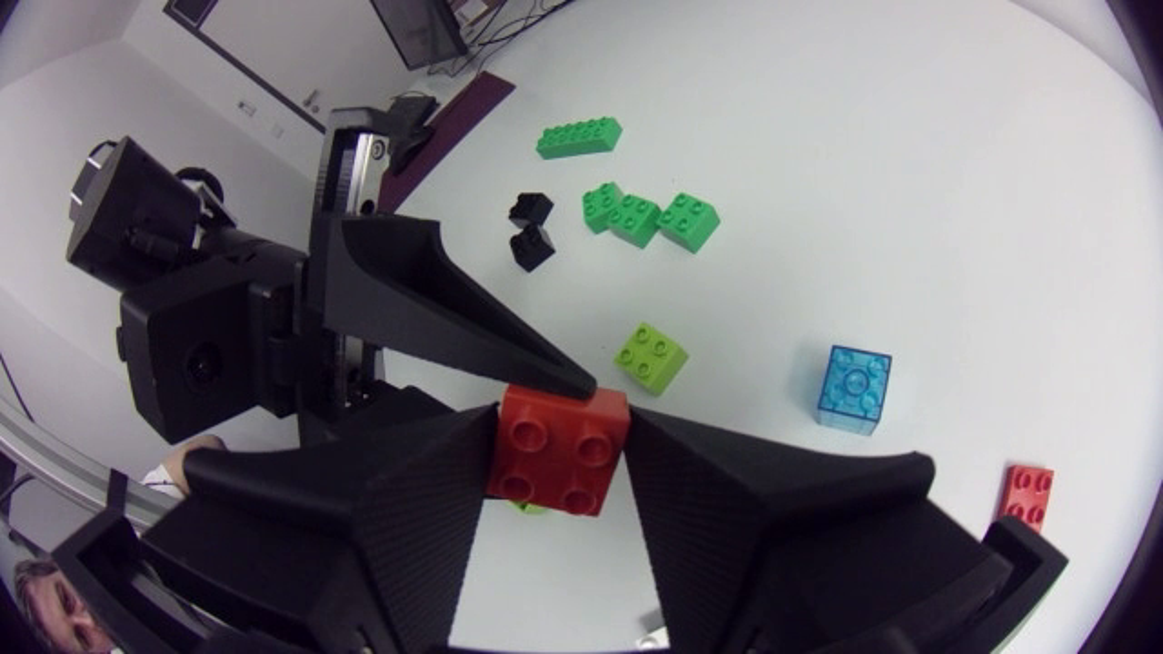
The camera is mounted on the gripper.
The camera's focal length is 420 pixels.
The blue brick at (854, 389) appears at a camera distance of 15 cm.
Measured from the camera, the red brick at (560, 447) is 10 cm away.
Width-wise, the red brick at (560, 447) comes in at 3 cm.
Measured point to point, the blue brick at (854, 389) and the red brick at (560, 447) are 14 cm apart.
